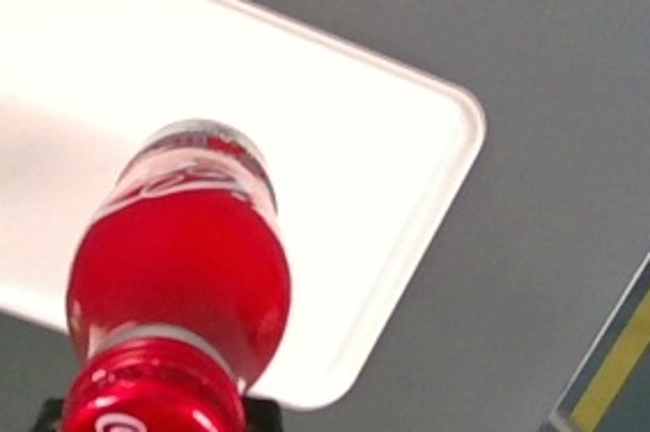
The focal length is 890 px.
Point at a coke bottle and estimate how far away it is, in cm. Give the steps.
Pixel: (180, 274)
Opposite edges: (68, 301), (267, 365)
Size in the image = sqrt((267 - 68)**2 + (365 - 301)**2) = 209 px
Physical size ~ 4.2 cm
Depth = focal length * physical size / size in the image = 890 * 4.2 / 209 = 17.9 cm
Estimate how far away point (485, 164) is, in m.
0.587
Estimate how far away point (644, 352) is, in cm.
157.8
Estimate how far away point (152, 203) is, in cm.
18.5
